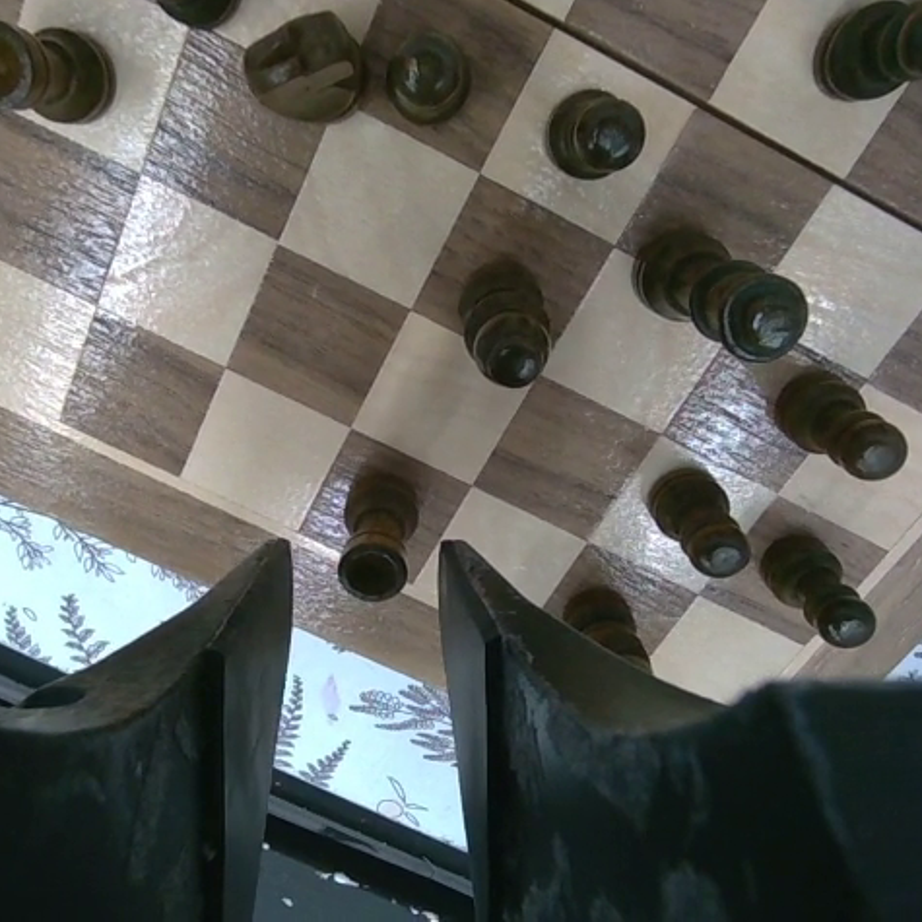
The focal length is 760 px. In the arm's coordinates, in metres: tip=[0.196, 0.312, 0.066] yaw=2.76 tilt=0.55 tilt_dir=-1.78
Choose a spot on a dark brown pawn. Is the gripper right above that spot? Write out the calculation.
Dark brown pawn: at (802, 571)
Going straight down, the gripper lands at: (359, 562)
Gap right in the image ≈ 0.094 m
Gap up in the image ≈ -0.010 m
Image right, in the arm's axes = (cos(yaw), sin(yaw)) = (cos(2.76), sin(2.76)) = (-0.928, 0.372)
Image up, in the arm's axes = (-sin(yaw), cos(yaw)) = (-0.372, -0.928)
Move = gap right · image right + gap up · image up = 0.094 · (-0.928, 0.372) + (-0.010) · (-0.372, -0.928) = (-0.084, 0.044) m
New position = tip + move = (0.196, 0.312) + (-0.084, 0.044) = (0.112, 0.356) m
Distance to move = √((-0.084)² + 0.044²) = 0.095 m
Lined up (within 0.02 m)? 0.095 ≥ 0.02, so no
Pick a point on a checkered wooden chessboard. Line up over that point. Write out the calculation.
Checkered wooden chessboard: at (164, 319)
Going straight down, the gripper lands at: (359, 562)
Gap right in the image ≈ -0.045 m
Gap up in the image ≈ 0.043 m
Image right, in the arm's axes = (cos(yaw), sin(yaw)) = (cos(2.76), sin(2.76)) = (-0.928, 0.372)
Image up, in the arm's axes = (-sin(yaw), cos(yaw)) = (-0.372, -0.928)
Move = gap right · image right + gap up · image up = -0.045 · (-0.928, 0.372) + 0.043 · (-0.372, -0.928) = (0.026, -0.057) m
New position = tip + move = (0.196, 0.312) + (0.026, -0.057) = (0.222, 0.255) m
Distance to move = √(0.026² + (-0.057)²) = 0.063 m
Lined up to begin with (within 0.02 m)? 0.063 ≥ 0.02, so no
